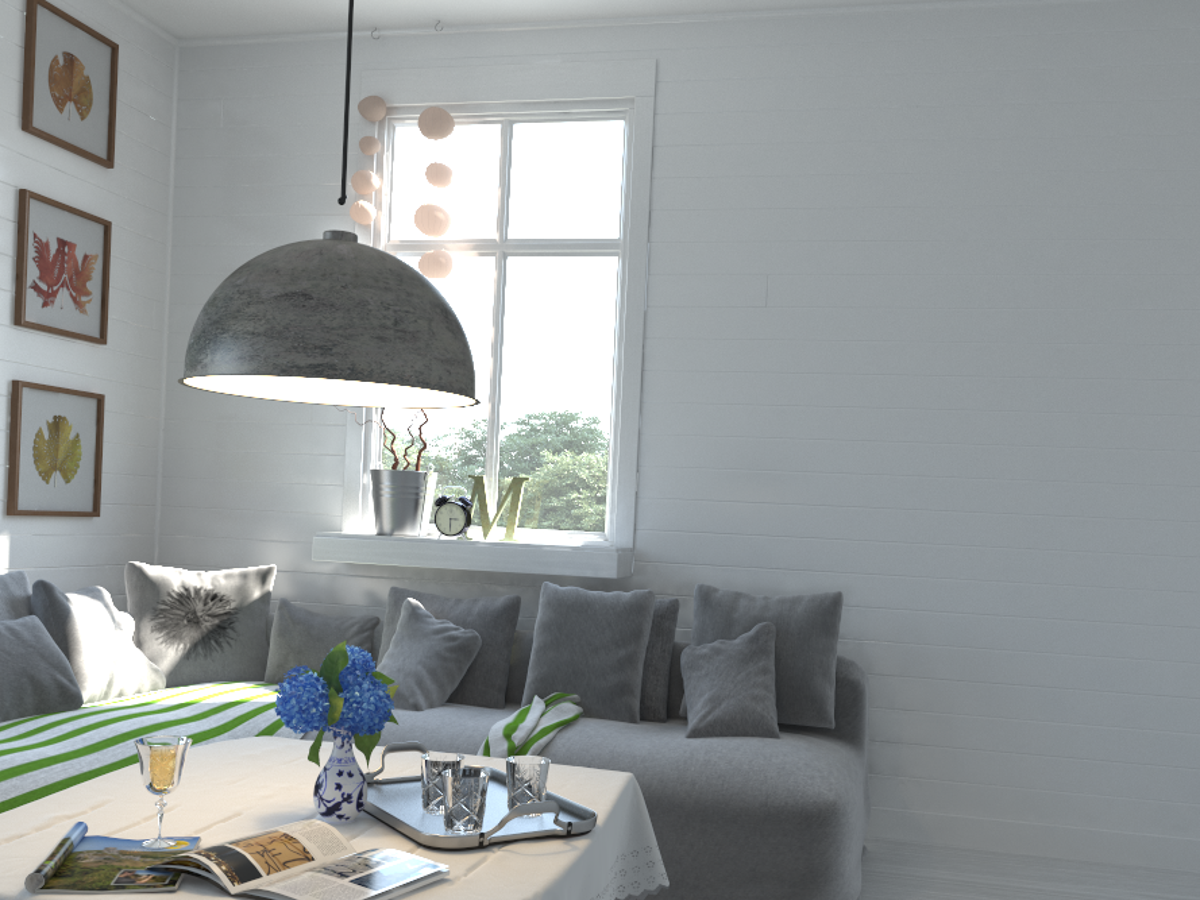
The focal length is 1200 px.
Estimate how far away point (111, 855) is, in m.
2.052
